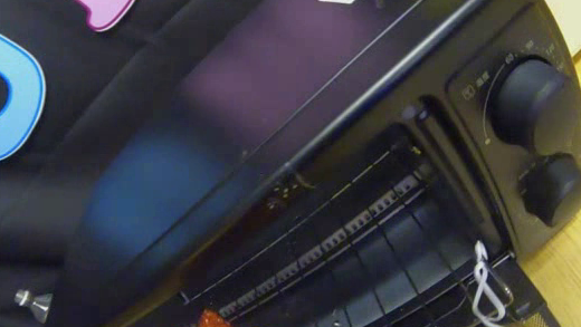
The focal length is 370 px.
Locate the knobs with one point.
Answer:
[535, 137]

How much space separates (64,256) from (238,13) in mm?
725

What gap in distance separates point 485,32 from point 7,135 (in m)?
0.791

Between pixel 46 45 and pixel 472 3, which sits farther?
pixel 46 45

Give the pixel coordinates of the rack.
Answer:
(352, 250)

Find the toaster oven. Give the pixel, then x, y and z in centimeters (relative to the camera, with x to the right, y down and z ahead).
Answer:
[341,137], at (1.4, -0.8, 10.1)

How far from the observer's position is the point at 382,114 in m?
0.101

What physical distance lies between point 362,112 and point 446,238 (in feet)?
0.537

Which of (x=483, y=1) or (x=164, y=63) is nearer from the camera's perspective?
(x=483, y=1)

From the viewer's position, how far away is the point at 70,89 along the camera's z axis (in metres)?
0.578

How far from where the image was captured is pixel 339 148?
102mm

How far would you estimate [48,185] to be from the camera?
0.647m

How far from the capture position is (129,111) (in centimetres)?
62.7

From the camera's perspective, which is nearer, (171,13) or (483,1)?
(483,1)

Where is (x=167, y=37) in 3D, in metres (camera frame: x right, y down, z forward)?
(-0.204, -0.257, 0.578)

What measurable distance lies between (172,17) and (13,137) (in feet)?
1.392

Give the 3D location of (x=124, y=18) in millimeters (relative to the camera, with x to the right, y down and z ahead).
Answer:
(-272, -297, 542)

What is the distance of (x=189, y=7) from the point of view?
560 millimetres

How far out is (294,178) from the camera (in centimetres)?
10.6

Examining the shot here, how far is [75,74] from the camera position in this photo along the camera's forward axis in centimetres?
56.8
